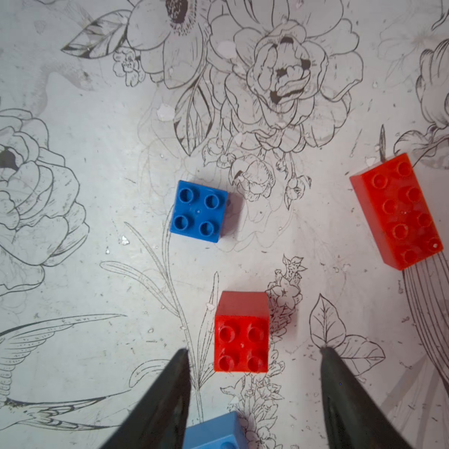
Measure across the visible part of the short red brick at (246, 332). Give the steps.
True span: about 3.1 cm
Opposite edges: (214, 331), (269, 333)
Apparent span = sqrt((269 - 214)^2 + (333 - 331)^2) = 55 px
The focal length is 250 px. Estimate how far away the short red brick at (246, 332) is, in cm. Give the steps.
Depth = focal length * true span / apparent span = 250 * 3.1 / 55 = 14.1 cm
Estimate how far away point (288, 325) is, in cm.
18.3
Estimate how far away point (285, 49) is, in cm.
16.9
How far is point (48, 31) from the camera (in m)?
0.167
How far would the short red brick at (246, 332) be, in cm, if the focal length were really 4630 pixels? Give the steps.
Depth = focal length * true span / apparent span = 4630 * 3.1 / 55 = 261.0 cm
